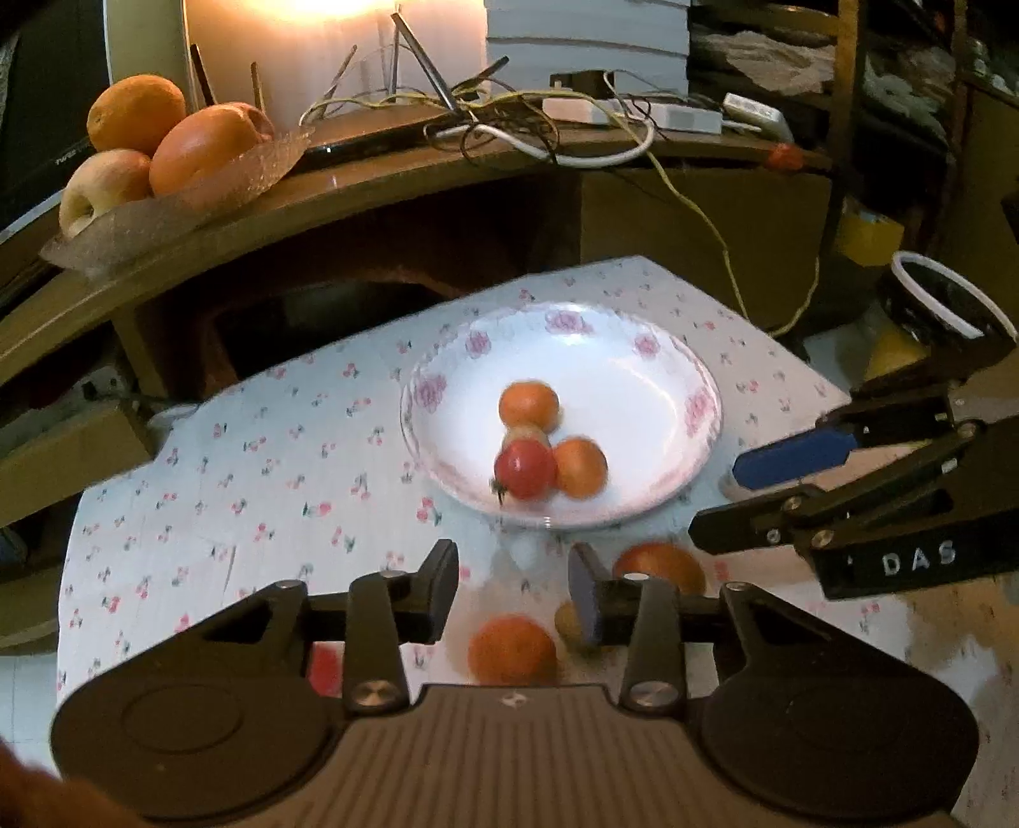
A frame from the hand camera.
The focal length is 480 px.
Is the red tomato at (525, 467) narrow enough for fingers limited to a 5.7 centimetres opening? yes
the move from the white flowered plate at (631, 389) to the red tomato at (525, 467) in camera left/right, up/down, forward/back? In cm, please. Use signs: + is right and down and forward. (-7.1, +4.5, -8.2)
